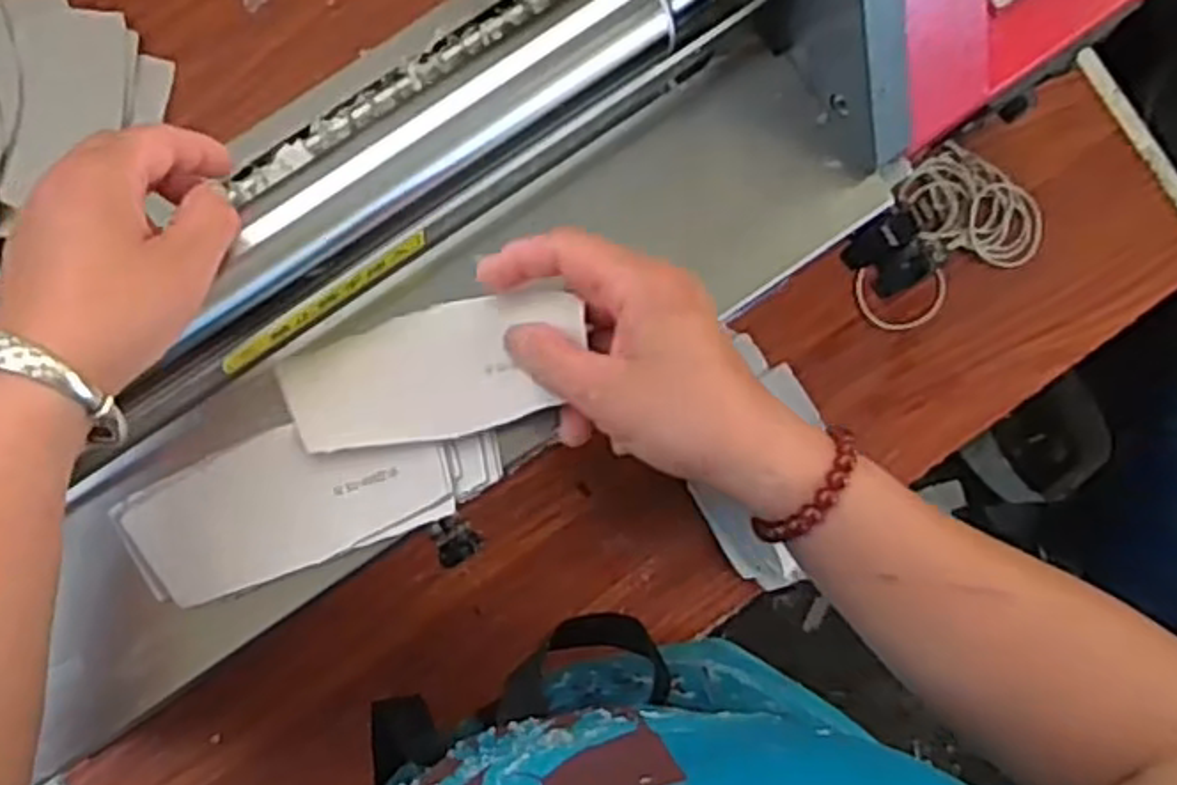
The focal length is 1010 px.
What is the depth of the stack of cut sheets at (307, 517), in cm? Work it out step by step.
Edges: (135, 559), (492, 433)
Physical size: about 16.1 cm
Size in pixels = sqrt((492 - 135)^2 + (559 - 433)^2) = 379 px
Distance = focal length * physical size / size in pixels = 1010 * 16.1 / 379 = 42.9 cm
